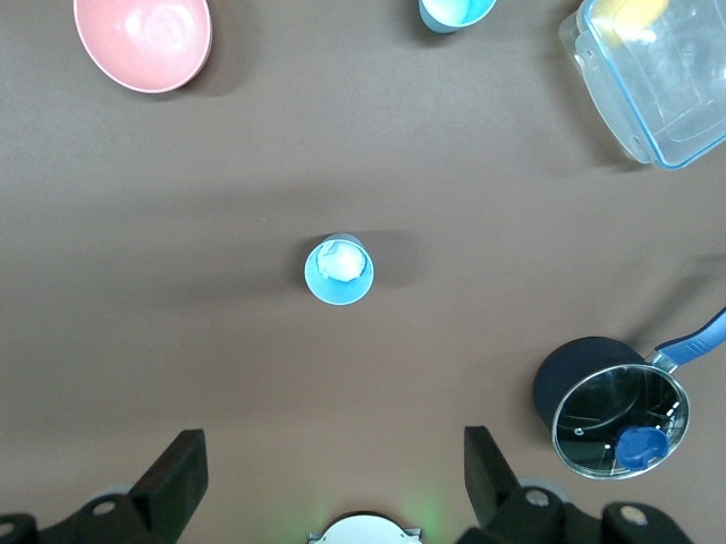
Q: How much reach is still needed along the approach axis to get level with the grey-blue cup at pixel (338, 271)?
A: The grey-blue cup at pixel (338, 271): 0.390 m.
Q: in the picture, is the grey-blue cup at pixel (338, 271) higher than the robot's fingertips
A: Yes.
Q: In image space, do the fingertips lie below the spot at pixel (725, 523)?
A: No.
